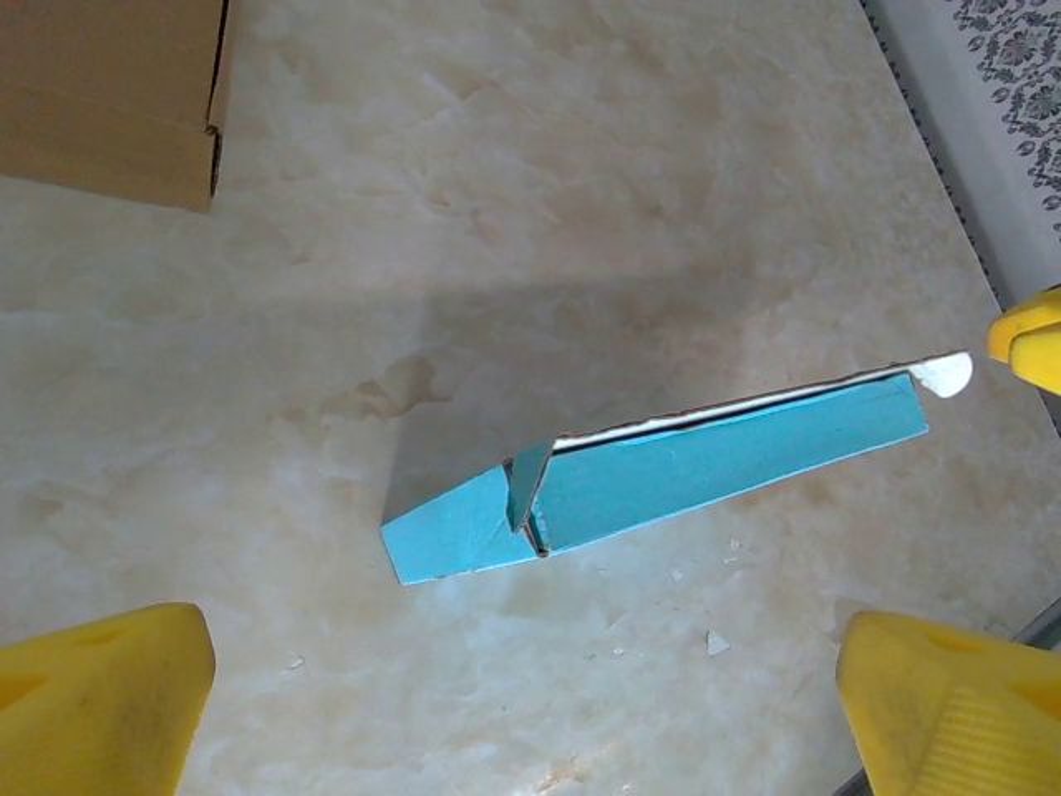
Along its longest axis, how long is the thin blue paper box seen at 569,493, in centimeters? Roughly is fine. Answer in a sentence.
In real life, the thin blue paper box seen at 569,493 is about 23 centimeters long.
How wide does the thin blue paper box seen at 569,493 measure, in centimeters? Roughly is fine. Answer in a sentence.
The real-world width of the thin blue paper box seen at 569,493 is close to 3 centimeters.
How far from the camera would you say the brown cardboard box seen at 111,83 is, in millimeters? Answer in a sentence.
Looking through the camera, the brown cardboard box seen at 111,83 is about 238 millimeters away.
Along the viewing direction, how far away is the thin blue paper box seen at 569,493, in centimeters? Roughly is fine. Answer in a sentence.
From the lens, the thin blue paper box seen at 569,493 is about 18 centimeters away.
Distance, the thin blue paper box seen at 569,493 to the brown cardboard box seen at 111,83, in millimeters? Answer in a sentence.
A straight line from the thin blue paper box seen at 569,493 to the brown cardboard box seen at 111,83 would be 225 millimeters long.
